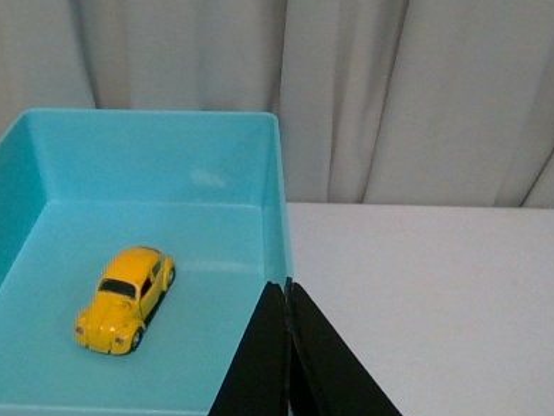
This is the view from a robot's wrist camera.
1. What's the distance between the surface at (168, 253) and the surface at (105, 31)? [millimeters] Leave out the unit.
206
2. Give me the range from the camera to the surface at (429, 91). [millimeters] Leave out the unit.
509
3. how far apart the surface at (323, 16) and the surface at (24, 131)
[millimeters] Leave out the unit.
287
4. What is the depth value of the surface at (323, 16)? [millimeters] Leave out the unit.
453
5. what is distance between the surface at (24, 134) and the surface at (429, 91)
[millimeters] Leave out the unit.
369
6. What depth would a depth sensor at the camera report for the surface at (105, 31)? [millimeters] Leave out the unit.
484
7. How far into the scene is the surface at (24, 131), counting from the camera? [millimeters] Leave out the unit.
502
